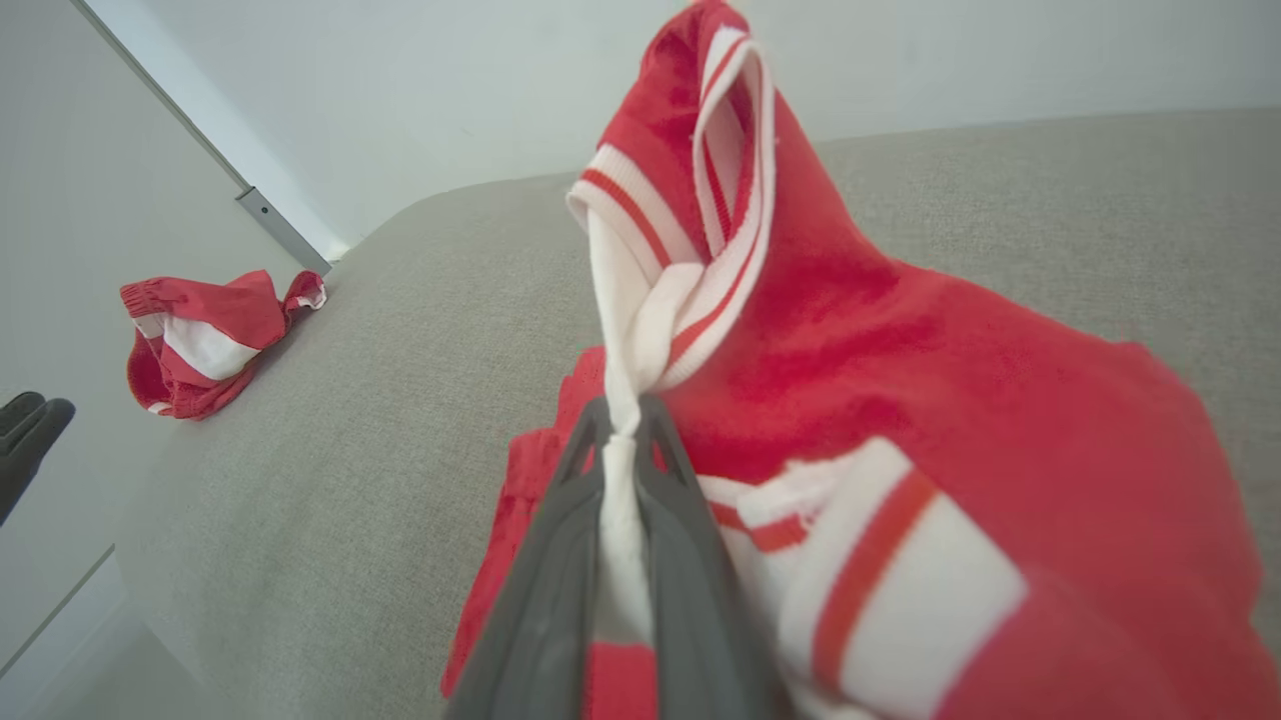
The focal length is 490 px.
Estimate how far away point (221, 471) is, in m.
0.370
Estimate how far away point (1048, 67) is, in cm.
38.9
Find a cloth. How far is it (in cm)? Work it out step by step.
Pixel: (206, 326)
Edge pixels: (222, 286), (230, 401)
Span in the image = √((230 − 222)² + (401 − 286)²) = 115 px
True span ≈ 10.1 cm
Depth = focal length × true span ÷ span in the image = 490 × 10.1 ÷ 115 = 43.0 cm
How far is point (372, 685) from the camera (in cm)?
21.2
